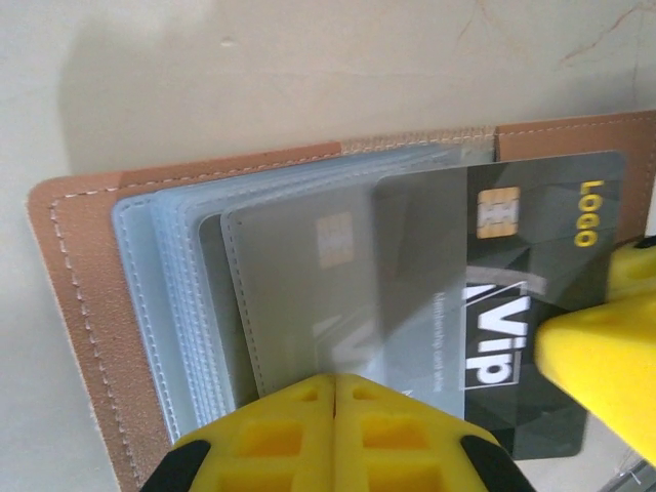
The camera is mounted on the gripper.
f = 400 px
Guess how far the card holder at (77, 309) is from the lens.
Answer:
Around 7.5 centimeters
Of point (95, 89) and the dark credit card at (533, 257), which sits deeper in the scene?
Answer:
The dark credit card at (533, 257)
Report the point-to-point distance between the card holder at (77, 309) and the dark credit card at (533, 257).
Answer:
Around 9.5 centimeters
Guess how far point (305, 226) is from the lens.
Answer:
Around 7.6 centimeters
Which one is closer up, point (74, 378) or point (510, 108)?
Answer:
Point (74, 378)
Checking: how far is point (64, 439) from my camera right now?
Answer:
Around 8.1 centimeters
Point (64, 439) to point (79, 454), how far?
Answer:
Around 0.5 centimeters
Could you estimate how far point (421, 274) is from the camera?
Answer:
Around 8.7 centimeters
